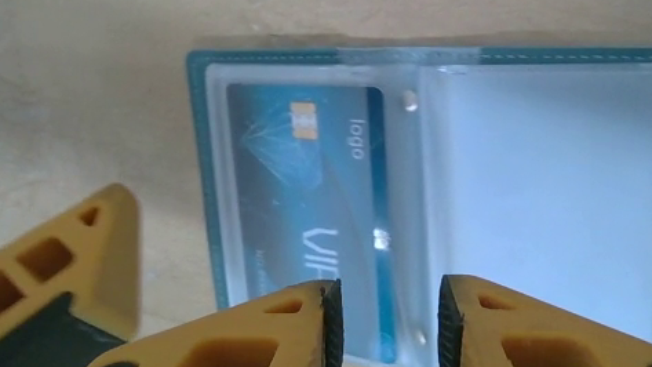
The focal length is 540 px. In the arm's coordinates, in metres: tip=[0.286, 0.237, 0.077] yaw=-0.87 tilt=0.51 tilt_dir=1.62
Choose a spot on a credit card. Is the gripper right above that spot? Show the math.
Credit card: pixel (306, 142)
Going straight down, the gripper lands at: (481, 198)
Error right in the image ~ -0.053 m
Error up in the image ~ 0.011 m
Image right, in the arm's axes = (cos(yaw), sin(yaw)) = (cos(-0.87), sin(-0.87)) = (0.645, -0.764)
Image up, in the arm's axes = (-sin(yaw), cos(yaw)) = (0.764, 0.645)
Move = error right * image right + error up * image up = -0.053 * (0.645, -0.764) + 0.011 * (0.764, 0.645) = (-0.026, 0.048) m
Target = tip + move = (0.286, 0.237) + (-0.026, 0.048) = (0.260, 0.285) m
Length of the move = sqrt((-0.026)**2 + 0.048**2) = 0.055 m
Lined up (within 0.02 m)? 0.055 >= 0.02, so no
